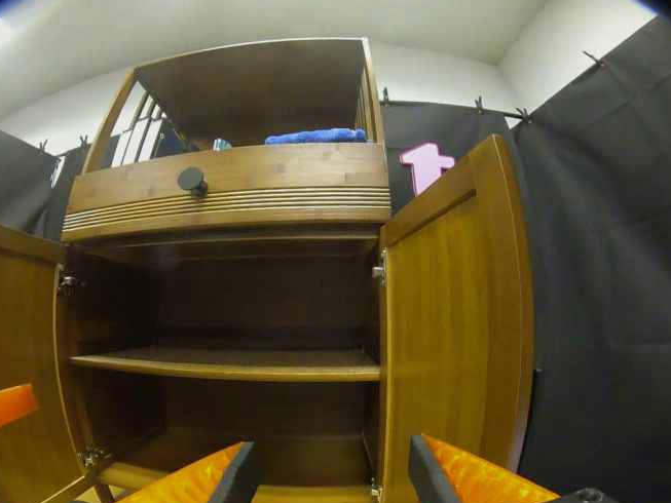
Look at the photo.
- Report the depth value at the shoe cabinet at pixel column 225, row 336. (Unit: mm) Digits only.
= 750
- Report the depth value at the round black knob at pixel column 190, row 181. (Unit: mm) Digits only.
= 411
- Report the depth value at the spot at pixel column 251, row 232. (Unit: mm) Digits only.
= 452
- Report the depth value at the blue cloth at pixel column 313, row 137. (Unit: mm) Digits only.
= 505
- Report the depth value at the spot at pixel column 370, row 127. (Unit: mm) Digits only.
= 563
